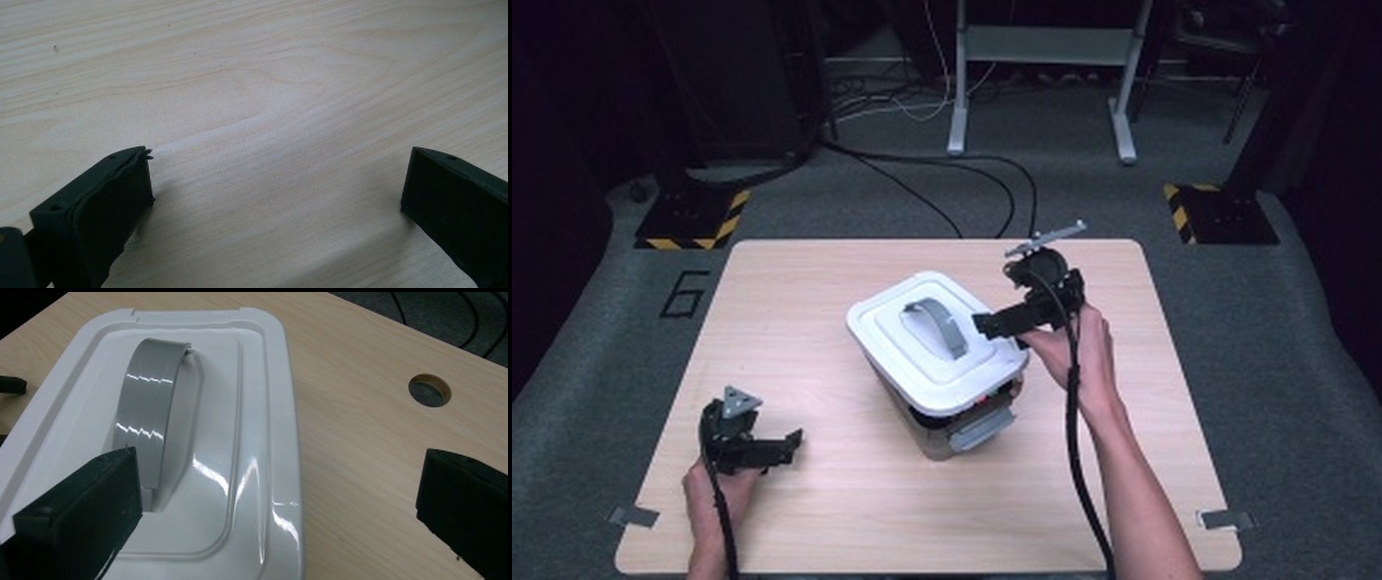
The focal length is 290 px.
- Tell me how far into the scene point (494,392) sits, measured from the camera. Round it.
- 35cm
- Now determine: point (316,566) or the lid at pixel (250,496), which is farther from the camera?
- point (316,566)
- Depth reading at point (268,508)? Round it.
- 14cm
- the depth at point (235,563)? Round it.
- 13cm
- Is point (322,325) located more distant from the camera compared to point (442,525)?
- yes
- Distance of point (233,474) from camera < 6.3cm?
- no
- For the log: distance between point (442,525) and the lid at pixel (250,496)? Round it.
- 9cm
